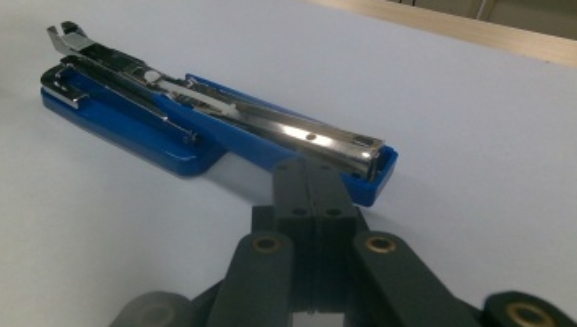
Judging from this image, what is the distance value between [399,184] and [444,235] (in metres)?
0.03

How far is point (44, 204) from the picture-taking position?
159 millimetres

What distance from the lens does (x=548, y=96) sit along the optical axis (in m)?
0.23

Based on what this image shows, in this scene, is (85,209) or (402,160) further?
(402,160)

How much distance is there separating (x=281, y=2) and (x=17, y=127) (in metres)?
0.24

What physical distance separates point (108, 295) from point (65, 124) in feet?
0.39

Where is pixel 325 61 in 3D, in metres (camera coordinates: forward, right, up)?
(0.255, 0.026, 0.073)

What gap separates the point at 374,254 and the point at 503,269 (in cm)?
10.7

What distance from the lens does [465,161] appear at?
0.602 feet

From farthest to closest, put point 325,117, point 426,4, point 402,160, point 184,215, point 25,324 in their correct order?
point 426,4, point 325,117, point 402,160, point 184,215, point 25,324

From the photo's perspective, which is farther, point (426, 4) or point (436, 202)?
point (426, 4)

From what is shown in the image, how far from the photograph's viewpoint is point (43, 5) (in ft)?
1.08

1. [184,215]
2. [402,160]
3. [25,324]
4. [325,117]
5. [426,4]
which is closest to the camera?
[25,324]

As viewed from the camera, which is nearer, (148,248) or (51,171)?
(148,248)

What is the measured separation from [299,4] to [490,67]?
0.17 m

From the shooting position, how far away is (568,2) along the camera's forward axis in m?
1.11

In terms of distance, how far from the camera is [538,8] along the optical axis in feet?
3.78

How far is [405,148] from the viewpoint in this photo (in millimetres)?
190

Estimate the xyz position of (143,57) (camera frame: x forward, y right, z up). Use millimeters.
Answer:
(257, -108, 79)

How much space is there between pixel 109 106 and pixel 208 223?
0.10m

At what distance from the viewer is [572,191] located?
170mm

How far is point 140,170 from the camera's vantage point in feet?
0.58

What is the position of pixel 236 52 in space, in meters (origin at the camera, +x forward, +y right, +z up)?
(0.262, -0.039, 0.083)
